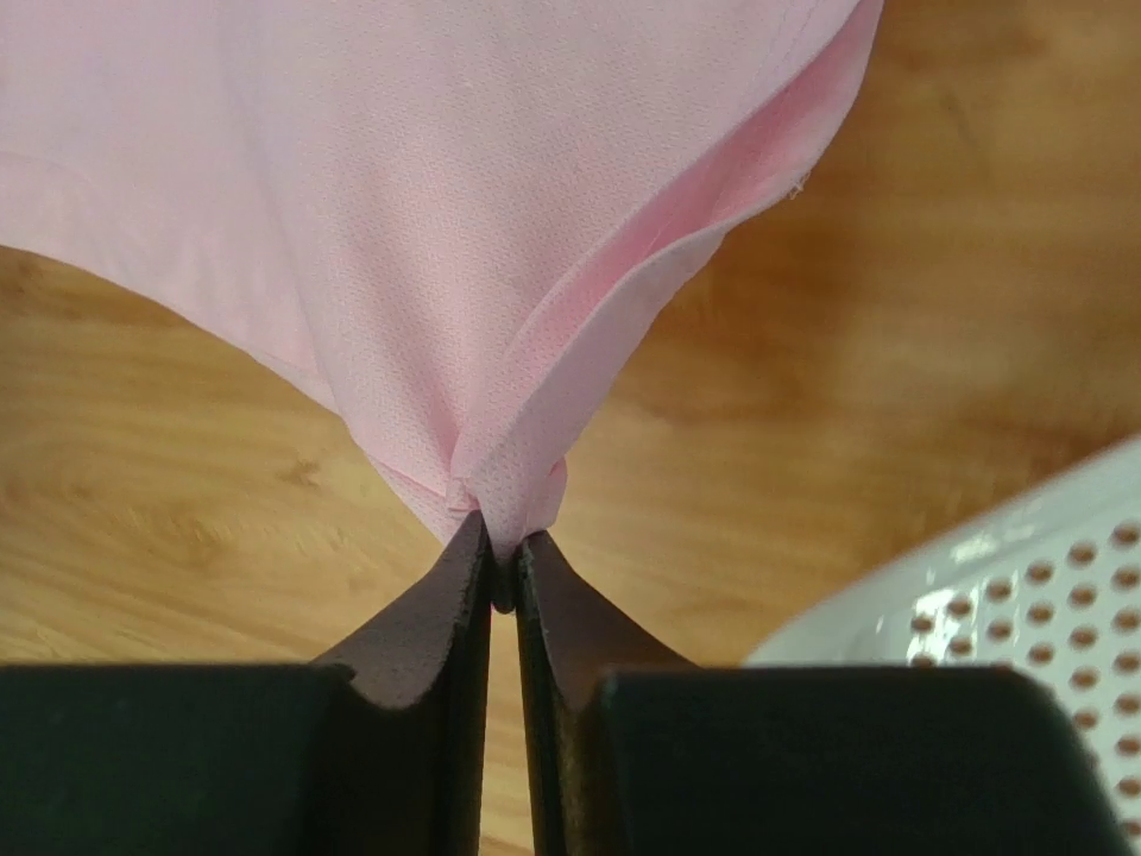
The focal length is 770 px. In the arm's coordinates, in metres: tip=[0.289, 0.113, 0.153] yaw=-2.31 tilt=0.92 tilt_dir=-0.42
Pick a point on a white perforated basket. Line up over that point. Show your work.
White perforated basket: at (1104, 586)
Spot straight below the gripper: (653, 465)
Error right in the image ≈ 0.131 m
Error up in the image ≈ -0.032 m
Image right, in the arm's axes = (cos(yaw), sin(yaw)) = (cos(-2.31), sin(-2.31)) = (-0.674, -0.739)
Image up, in the arm's axes = (-sin(yaw), cos(yaw)) = (0.739, -0.674)
Move = error right × image right + error up × image up = 0.131 × (-0.674, -0.739) + (-0.032) × (0.739, -0.674) = (-0.112, -0.075) m
Target = tip + move = (0.289, 0.113) + (-0.112, -0.075) = (0.177, 0.038) m
Distance to move = √((-0.112)² + (-0.075)²) = 0.135 m
Already lined up (within 0.02 m)? 0.135 ≥ 0.02, so no
